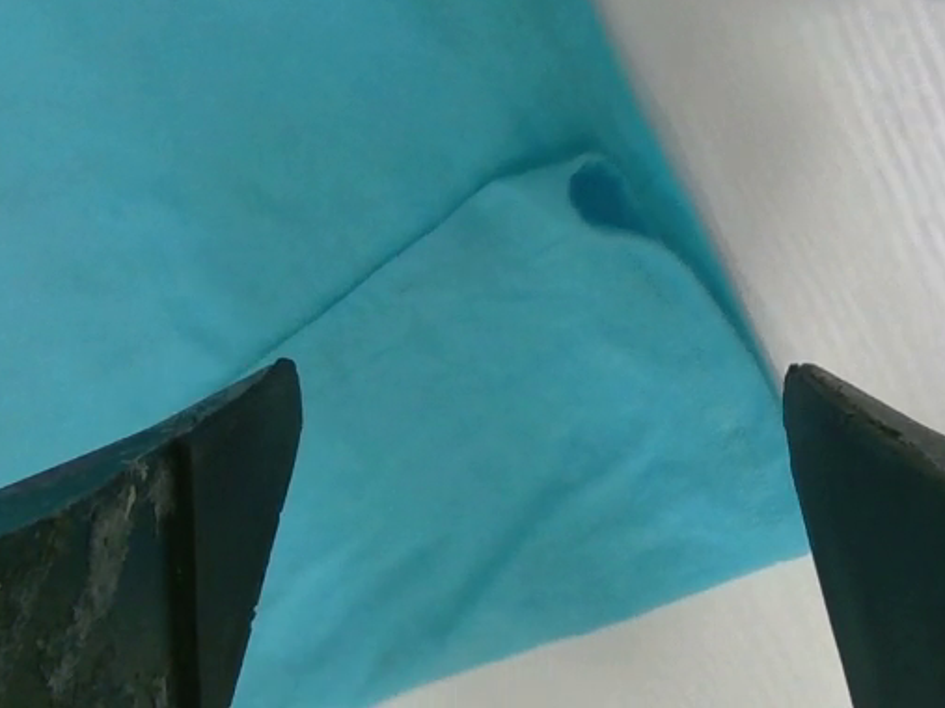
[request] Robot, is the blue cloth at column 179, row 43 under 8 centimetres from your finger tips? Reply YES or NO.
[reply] NO
